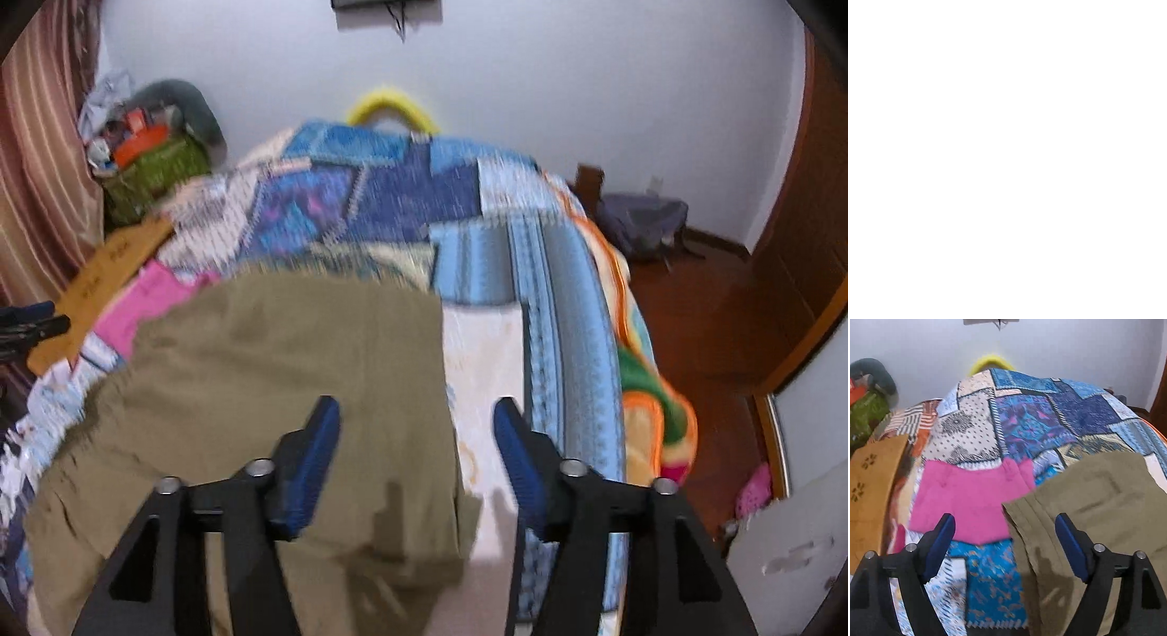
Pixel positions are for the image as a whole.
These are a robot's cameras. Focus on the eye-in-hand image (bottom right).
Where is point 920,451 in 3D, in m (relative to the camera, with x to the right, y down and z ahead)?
(-0.345, -0.099, 0.551)

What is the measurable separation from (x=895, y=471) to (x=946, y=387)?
3.475 ft

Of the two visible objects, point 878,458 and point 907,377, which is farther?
point 907,377

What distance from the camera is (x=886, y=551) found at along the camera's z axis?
0.277 metres

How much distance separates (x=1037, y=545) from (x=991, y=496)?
141 mm

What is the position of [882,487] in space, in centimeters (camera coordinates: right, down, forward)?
(-36.5, 3.2, 35.3)

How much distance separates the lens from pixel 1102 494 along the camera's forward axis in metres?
0.210

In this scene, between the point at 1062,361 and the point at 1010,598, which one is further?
the point at 1062,361

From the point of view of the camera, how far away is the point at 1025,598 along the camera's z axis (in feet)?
0.529

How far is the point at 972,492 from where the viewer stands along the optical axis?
318 millimetres

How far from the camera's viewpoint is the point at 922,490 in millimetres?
306

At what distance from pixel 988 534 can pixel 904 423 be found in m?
0.669

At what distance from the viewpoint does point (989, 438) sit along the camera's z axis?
0.427 m

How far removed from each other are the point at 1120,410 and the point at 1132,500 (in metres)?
0.384

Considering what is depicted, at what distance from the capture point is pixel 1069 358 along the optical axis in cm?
103.2

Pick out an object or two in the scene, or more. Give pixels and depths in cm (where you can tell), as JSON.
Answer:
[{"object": "tan garment", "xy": [862, 494]}, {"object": "folded pink garment", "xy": [973, 499], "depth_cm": 30.8}, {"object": "patchwork bedspread", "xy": [1029, 416], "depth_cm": 43.9}]

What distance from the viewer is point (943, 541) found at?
3.43 inches

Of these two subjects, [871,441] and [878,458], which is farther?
[871,441]
